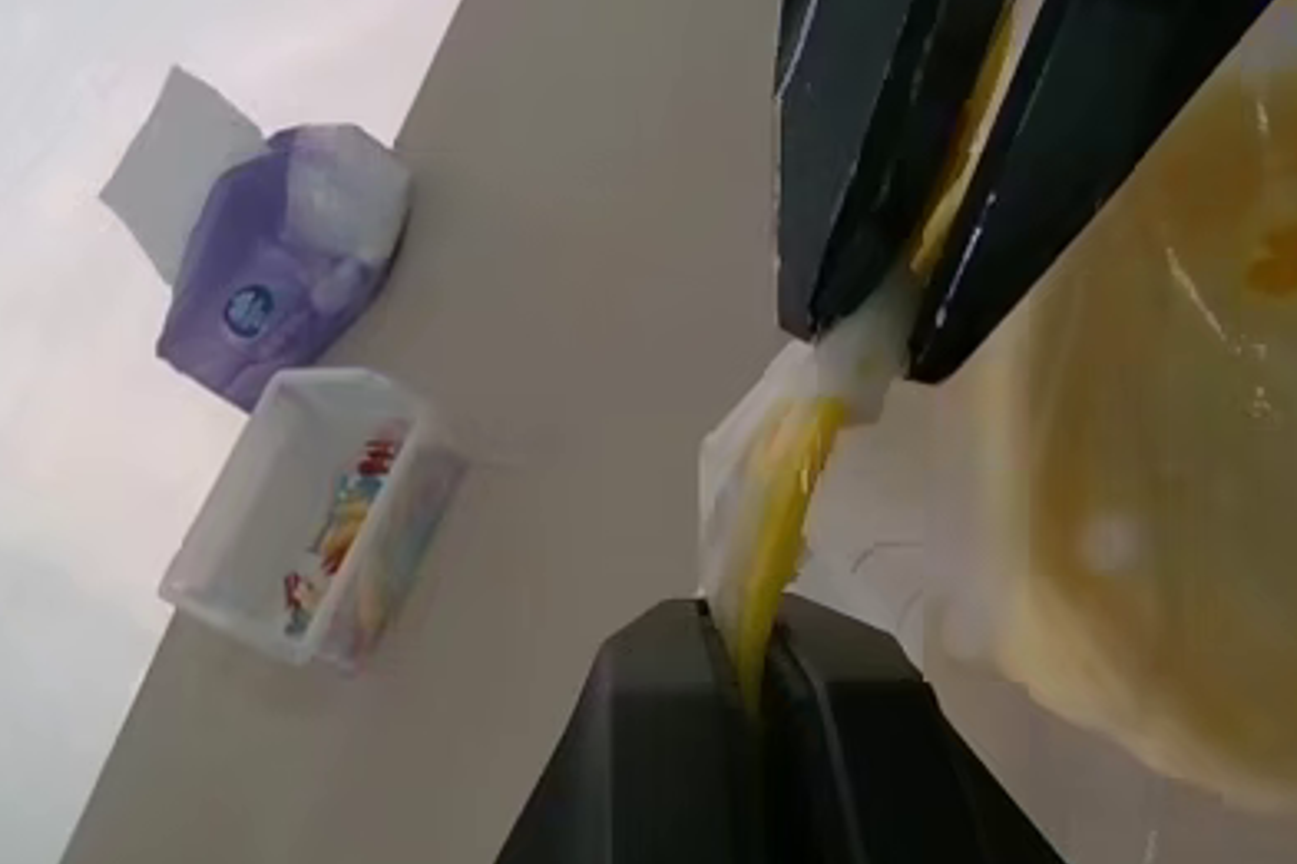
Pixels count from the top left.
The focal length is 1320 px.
In the real world, the longest dimension of the purple tissue pack is about 14.7 cm.
The width across the purple tissue pack works out to 9.2 cm.
Measured from the camera, the purple tissue pack is 62.0 cm away.
